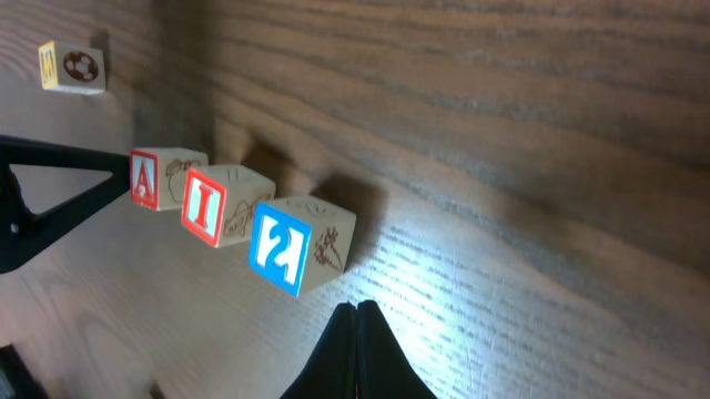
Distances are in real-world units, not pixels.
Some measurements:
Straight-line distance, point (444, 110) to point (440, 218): 0.039 metres.
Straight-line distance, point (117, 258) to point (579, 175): 0.321 metres.
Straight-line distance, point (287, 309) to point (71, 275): 0.297 metres.
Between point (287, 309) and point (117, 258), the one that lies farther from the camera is point (117, 258).
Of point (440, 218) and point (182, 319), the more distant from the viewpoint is point (182, 319).
